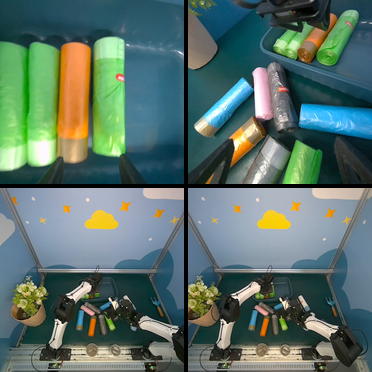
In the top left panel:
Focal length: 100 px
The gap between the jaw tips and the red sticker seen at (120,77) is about 0.096 metres.
